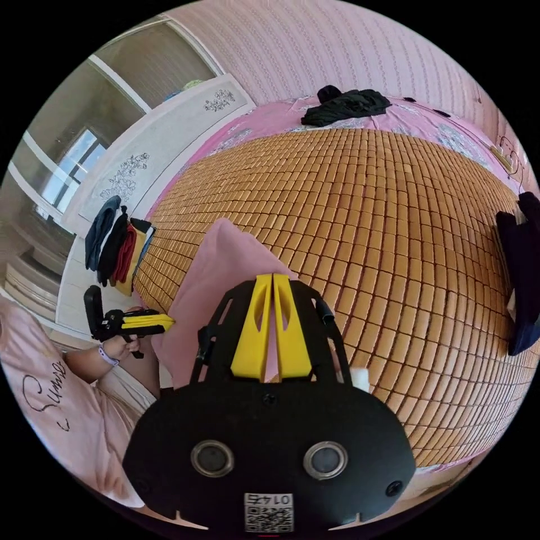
Input: Please compute the straight-line distance between the spot at pixel (x=294, y=351) and the spot at pixel (x=235, y=217). In inches, please. Digits only.
Output: 15.6
Input: In this image, is the spot at pixel (x=408, y=331) over 20 inches away from the camera?
Output: no
Input: How far is the spot at pixel (x=294, y=351) from me, looking through this camera, in inches? Digits only.
Output: 2.6
Input: Give me the range from the camera to the spot at pixel (x=142, y=238). In inches, please. Digits only.
Output: 21.8
Input: Checking: how far is the spot at pixel (x=370, y=343) from my camera right now, in inches? Digits only.
Output: 7.2
Input: How far off is the spot at pixel (x=156, y=277) from whoever took this picture, in inches? Digits only.
Output: 18.2
Input: How far is the spot at pixel (x=370, y=343) from the spot at pixel (x=142, y=238), in inches? Digits only.
Output: 33.1
